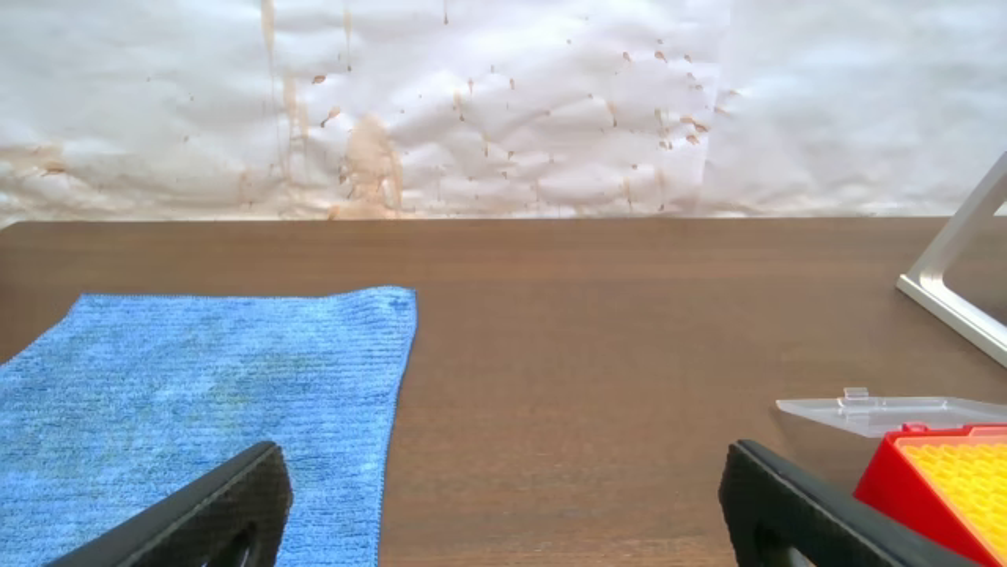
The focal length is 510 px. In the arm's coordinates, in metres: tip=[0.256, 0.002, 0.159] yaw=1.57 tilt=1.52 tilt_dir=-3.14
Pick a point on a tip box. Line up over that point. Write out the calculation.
Tip box: pixel (946, 473)
Where the gripper would land: below the image
Offset right in the image ≈ 0.204 m
Offset up in the image ≈ 0.107 m
Image right, in the arm's axes = (cos(yaw), sin(yaw)) = (cos(1.57), sin(1.57)) = (0.001, 1.000)
Image up, in the arm's axes = (-sin(yaw), cos(yaw)) = (-1.000, 0.001)
Move = offset right × image right + offset up × image up = 0.204 × (0.001, 1.000) + 0.107 × (-1.000, 0.001) = (-0.107, 0.204) m
Goal = tip + move = (0.256, 0.002) + (-0.107, 0.204) = (0.149, 0.206) m
Length of the move = √((-0.107)² + 0.204²) = 0.230 m
Lined up before the move (within 0.02 m)? 0.230 ≥ 0.02, so no
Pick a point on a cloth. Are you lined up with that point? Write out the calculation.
Cloth: pixel (191, 394)
Where the gripper would land: below the image
Offset right in the image ≈ -0.213 m
Offset up in the image ≈ 0.181 m
Image right, in the arm's axes = (cos(yaw), sin(yaw)) = (cos(1.57), sin(1.57)) = (0.001, 1.000)
Image up, in the arm's axes = (-sin(yaw), cos(yaw)) = (-1.000, 0.001)
Move = offset right × image right + offset up × image up = -0.213 × (0.001, 1.000) + 0.181 × (-1.000, 0.001) = (-0.181, -0.213) m
Goal = tip + move = (0.256, 0.002) + (-0.181, -0.213) = (0.075, -0.211) m
Length of the move = √((-0.181)² + (-0.213)²) = 0.280 m
Lined up (within 0.02 m)? 0.280 ≥ 0.02, so no
